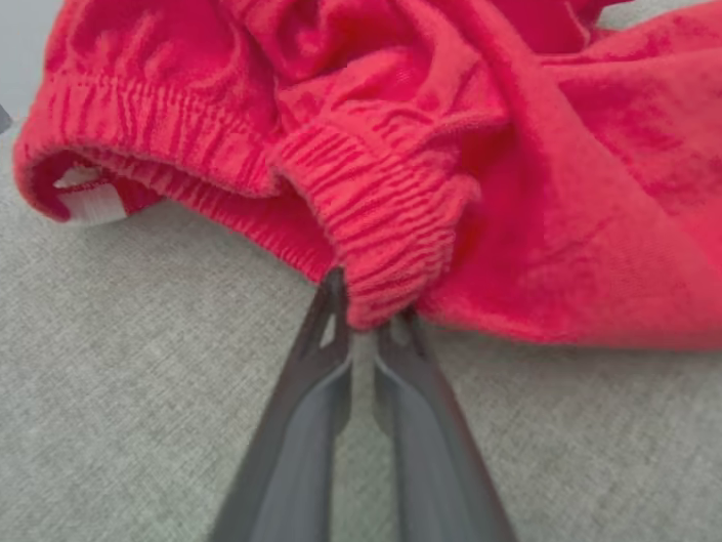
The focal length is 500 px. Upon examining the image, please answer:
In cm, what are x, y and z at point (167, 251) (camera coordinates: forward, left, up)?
(15.4, 6.0, 0.6)

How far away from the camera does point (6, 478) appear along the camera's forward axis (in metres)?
0.115

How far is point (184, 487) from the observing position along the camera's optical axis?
0.359 feet

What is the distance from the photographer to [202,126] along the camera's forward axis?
111 mm

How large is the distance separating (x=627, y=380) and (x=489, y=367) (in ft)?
0.099

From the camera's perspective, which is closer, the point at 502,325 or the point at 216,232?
the point at 502,325

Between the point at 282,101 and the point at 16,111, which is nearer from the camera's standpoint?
the point at 282,101

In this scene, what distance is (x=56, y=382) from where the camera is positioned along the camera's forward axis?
0.425 feet

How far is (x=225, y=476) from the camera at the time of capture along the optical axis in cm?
11.0

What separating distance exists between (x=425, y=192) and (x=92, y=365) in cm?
10.2

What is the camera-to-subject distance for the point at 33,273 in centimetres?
15.7

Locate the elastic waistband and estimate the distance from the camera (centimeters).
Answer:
(388, 231), 8.7 centimeters

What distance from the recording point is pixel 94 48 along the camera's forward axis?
0.358 feet

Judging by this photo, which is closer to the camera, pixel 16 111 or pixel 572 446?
pixel 572 446

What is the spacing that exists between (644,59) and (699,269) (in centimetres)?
5.2

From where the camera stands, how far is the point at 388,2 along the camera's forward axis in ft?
0.339

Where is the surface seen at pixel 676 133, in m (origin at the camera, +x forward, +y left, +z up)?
(0.116, -0.073, 0.032)
